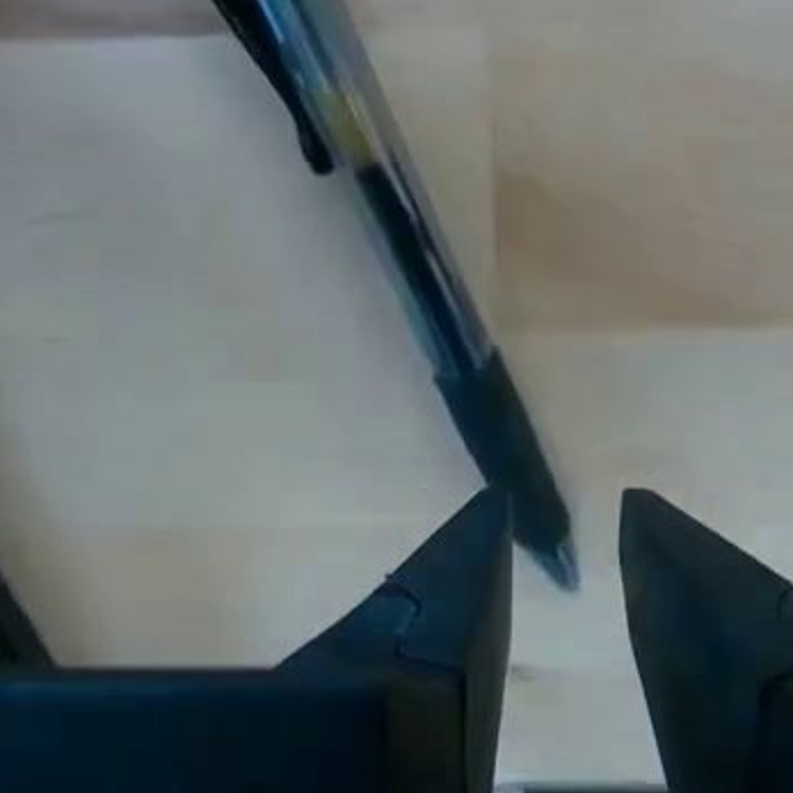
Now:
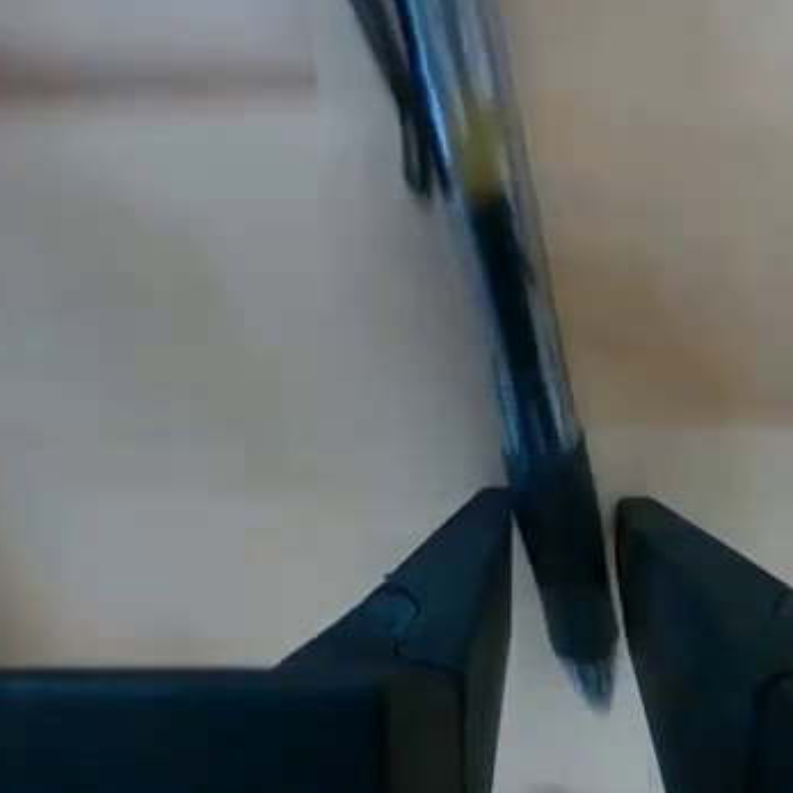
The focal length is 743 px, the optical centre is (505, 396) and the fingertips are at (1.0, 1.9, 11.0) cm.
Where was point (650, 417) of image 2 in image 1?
[591, 320]
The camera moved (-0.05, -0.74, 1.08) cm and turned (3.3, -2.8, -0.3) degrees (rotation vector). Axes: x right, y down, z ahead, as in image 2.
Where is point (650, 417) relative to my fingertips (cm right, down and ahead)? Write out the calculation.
In image 1: (591, 320)
Lens distortion: small
Corrected for the turn = (591, 320) rotated by (-3.3, 2.8, 0.3) degrees = (628, 363)
Parallax in y = 363 - 417 = -54 px
Pixels from centre = 363 - 396 = -33 px
Depth = (focal length * move down - pixels from centre * move ahead) / parallax = (743 * (-0.74) - (-33) * 1.08) / (-54) = (-549.82 - (-35.64)) / (-54) = -514.18 / (-54) = 9.5 cm
Right of the camera = (x - centre x) * depth / focal length = (650 - 505) * 9.5 / 743 = 1.9 cm
Down from the camera = (y - centre y) * depth / focal length = (417 - 396) * 9.5 / 743 = 0.3 cm
Offset = (right, down, depth) - fingertips = (1.9, 0.3, 9.5) - (1.0, 1.9, 11.0) = (0.9, -1.6, -1.5) cm
If I closed now, would that point be between the fingertips? no
